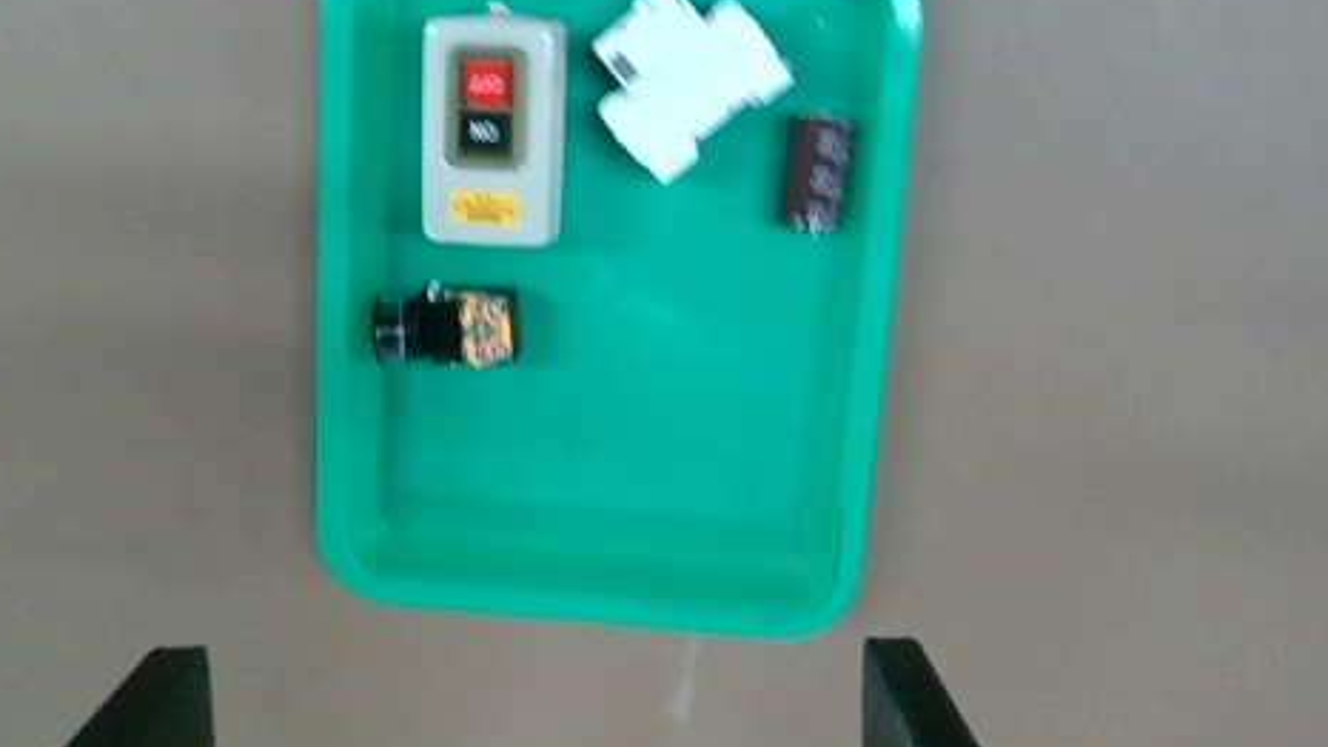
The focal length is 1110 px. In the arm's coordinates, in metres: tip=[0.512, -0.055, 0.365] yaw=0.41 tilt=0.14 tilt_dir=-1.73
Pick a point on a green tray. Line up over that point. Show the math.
Green tray: pixel (671, 460)
Spot straight below the gripper: (651, 216)
Gap right in the picture ≈ 0.009 m
Gap up in the picture ≈ -0.123 m
Picture right, in the arm's axes = (cos(yaw), sin(yaw)) = (cos(0.41), sin(0.41)) = (0.917, 0.399)
Picture up, in the arm's axes = (-sin(yaw), cos(yaw)) = (-0.399, 0.917)
Move = gap right × picture right + gap up × picture up = 0.009 × (0.917, 0.399) + (-0.123) × (-0.399, 0.917) = (0.057, -0.109) m
New position = tip + move = (0.512, -0.055) + (0.057, -0.109) = (0.569, -0.164) m
Distance to move = √(0.057² + (-0.109)²) = 0.123 m
Lined up before the move (within 0.02 m)? 0.123 ≥ 0.02, so no
